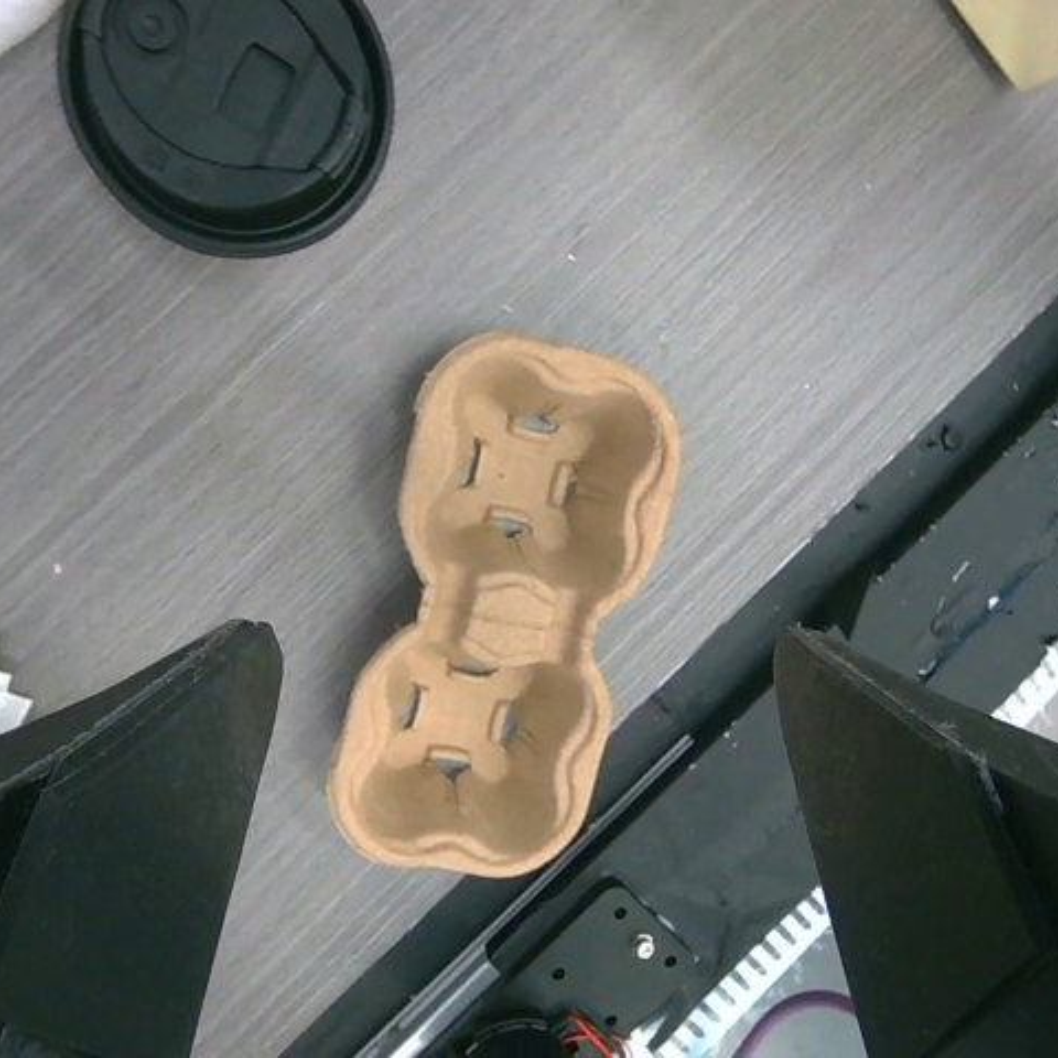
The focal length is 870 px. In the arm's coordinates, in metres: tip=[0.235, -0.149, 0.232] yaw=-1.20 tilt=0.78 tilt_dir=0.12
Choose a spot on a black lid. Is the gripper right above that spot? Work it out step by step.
Black lid: at (230, 120)
Going straight down, the gripper lands at: (416, 523)
Offset right in the image ≈ -0.055 m
Offset up in the image ≈ 0.118 m
Image right, in the arm's axes = (cos(yaw), sin(yaw)) = (cos(-1.20), sin(-1.20)) = (0.362, -0.932)
Image up, in the arm's axes = (-sin(yaw), cos(yaw)) = (0.932, 0.362)
Move = offset right × image right + offset up × image up = -0.055 × (0.362, -0.932) + 0.118 × (0.932, 0.362) = (0.090, 0.094) m
Goal = tip + move = (0.235, -0.149) + (0.090, 0.094) = (0.325, -0.055) m
Length of the move = √(0.090² + 0.094²) = 0.130 m
Lined up (within 0.02 m)? 0.130 ≥ 0.02, so no
